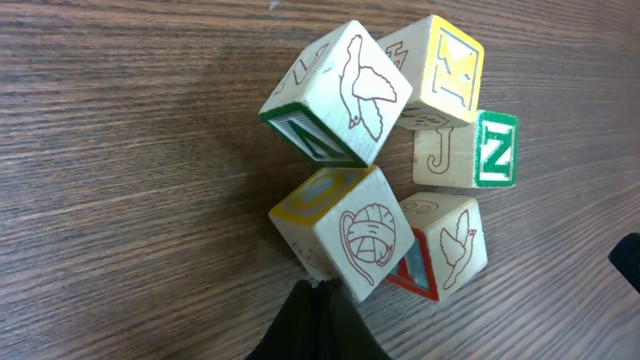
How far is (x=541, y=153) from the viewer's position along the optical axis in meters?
0.21

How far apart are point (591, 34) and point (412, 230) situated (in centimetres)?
24.4

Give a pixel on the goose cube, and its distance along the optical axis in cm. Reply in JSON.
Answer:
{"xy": [340, 95], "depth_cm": 8.6}

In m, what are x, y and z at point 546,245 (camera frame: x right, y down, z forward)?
(0.152, 0.043, 0.216)

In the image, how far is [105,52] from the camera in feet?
0.28

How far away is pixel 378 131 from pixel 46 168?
3.39 inches

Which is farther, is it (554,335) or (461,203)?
(554,335)

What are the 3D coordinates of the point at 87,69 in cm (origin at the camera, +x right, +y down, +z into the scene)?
(-6.0, -2.8, 8.2)

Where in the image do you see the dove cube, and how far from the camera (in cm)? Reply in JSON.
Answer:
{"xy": [450, 245], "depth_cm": 11.5}

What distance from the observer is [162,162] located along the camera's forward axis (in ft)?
0.30

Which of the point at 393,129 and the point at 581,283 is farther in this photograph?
the point at 581,283

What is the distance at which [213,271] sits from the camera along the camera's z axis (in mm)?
101

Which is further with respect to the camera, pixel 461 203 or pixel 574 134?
pixel 574 134

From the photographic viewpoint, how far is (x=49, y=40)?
0.08 metres

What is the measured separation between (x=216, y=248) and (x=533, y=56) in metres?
0.21

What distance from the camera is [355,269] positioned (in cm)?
9.2

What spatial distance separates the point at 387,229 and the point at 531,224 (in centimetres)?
15.6

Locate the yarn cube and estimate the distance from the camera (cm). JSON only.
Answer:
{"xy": [350, 240], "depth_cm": 9.1}

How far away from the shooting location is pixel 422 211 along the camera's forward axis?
12.2 centimetres

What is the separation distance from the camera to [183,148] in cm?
9.5
